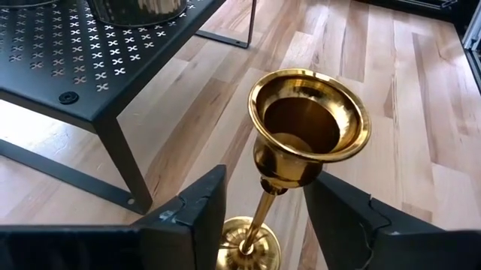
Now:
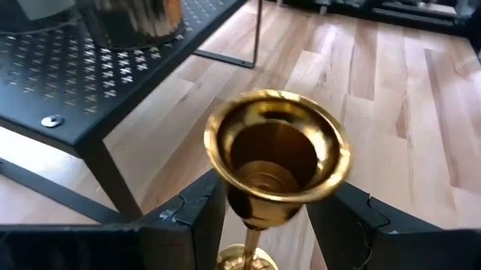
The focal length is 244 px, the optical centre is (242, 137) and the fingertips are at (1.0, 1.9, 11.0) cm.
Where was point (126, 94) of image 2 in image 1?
[136, 71]
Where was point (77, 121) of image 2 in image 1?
[92, 98]
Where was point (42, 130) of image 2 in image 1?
[58, 106]
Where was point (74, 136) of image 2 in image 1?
[91, 112]
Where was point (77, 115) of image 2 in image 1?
[90, 92]
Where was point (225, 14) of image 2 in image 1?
out of view
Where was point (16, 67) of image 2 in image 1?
[18, 43]
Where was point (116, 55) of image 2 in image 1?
[122, 32]
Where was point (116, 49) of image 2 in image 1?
[120, 26]
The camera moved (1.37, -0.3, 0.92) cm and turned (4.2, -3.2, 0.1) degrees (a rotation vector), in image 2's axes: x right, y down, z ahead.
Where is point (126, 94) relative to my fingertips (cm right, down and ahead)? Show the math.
In image 1: (136, 71)
Lens distortion: small
With the camera's turn undone = (136, 71) rotated by (-4.2, 3.2, -0.1) degrees = (153, 91)
Shift in x = 153 - 126 = 27 px
Pixels from centre = 153 - 242 = -89 px
Depth = (focal length * move right - pixels from centre * move ahead) / shift = (244 * 1.37 - (-89) * 0.92) / 27 = (334.28 - (-81.88)) / 27 = 416.16 / 27 = 15.4 cm
Right of the camera = (x - centre x) * depth / focal length = (126 - 242) * 15.4 / 244 = -7.3 cm
Down from the camera = (y - centre y) * depth / focal length = (94 - 137) * 15.4 / 244 = -2.7 cm
From the fingertips = (right, down, depth) - fingertips = (-7.3, -2.7, 15.4) - (1.0, 1.9, 11.0) = (-8.3, -4.6, 4.4) cm
Between the fingers? no
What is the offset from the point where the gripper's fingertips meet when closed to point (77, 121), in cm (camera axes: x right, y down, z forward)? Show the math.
In image 1: (92, 98)
Lens distortion: small
With the camera's turn undone = (92, 98) rotated by (-4.2, 3.2, -0.1) degrees = (111, 117)
Shift in x = 111 - 77 = 34 px
Pixels from centre = 111 - 242 = -131 px
Depth = (focal length * move right - pixels from centre * move ahead) / shift = (244 * 1.37 - (-131) * 0.92) / 34 = (334.28 - (-120.52)) / 34 = 454.8 / 34 = 13.4 cm
Right of the camera = (x - centre x) * depth / focal length = (77 - 242) * 13.4 / 244 = -9.1 cm
Down from the camera = (y - centre y) * depth / focal length = (121 - 137) * 13.4 / 244 = -0.9 cm
From the fingertips = (right, down, depth) - fingertips = (-9.1, -0.9, 13.4) - (1.0, 1.9, 11.0) = (-10.1, -2.8, 2.4) cm
Between the fingers? no
